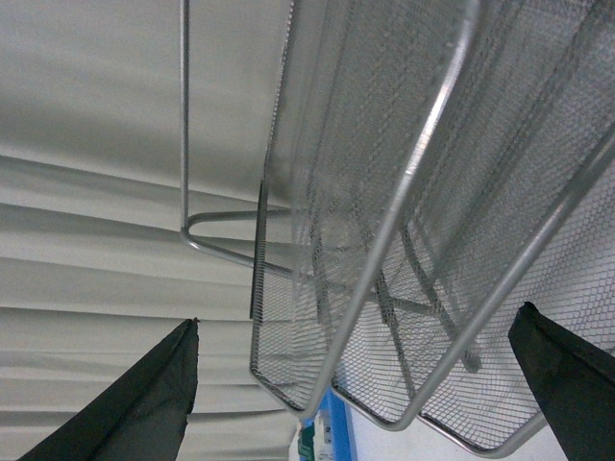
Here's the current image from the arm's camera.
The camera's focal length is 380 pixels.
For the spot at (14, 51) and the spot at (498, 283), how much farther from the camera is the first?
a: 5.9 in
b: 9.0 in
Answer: b
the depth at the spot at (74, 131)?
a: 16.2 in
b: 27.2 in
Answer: a
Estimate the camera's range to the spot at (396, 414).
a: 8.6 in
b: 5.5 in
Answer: a
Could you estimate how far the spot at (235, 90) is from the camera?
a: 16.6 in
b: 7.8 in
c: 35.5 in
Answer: a
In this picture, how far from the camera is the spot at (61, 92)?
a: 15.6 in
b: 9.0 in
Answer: a
